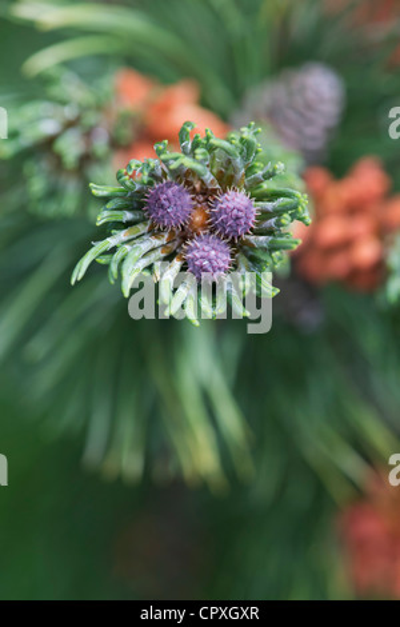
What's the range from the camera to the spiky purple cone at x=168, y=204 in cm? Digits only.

14.2

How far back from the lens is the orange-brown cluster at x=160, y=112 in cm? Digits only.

21.9

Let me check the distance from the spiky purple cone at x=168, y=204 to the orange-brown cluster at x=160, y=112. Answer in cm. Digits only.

8.2

